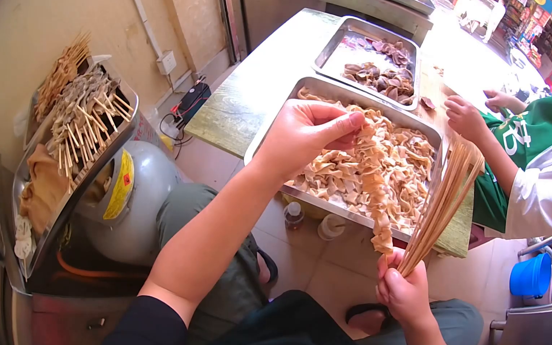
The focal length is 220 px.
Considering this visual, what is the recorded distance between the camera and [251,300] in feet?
1.29

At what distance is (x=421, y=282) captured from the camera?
22.4cm

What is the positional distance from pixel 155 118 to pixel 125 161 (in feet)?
2.04

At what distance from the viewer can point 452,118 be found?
1.238 feet

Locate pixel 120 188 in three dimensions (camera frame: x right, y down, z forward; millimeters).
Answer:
(-290, 29, 340)

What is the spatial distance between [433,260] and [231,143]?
1035 mm

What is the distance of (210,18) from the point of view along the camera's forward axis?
92.2cm

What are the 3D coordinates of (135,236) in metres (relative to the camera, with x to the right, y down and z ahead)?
(-0.280, 0.125, 0.364)

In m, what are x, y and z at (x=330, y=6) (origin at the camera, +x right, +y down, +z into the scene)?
(0.224, -0.704, 0.729)

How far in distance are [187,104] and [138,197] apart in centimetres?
71.4

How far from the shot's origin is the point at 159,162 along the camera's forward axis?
1.528 feet

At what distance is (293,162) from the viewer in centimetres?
25.0

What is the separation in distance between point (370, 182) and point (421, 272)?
0.15 metres

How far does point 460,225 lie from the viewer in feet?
1.09

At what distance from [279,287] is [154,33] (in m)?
1.19

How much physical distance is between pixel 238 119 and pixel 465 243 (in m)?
0.54

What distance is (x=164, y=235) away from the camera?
35.2 centimetres

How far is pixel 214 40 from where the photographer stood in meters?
1.06
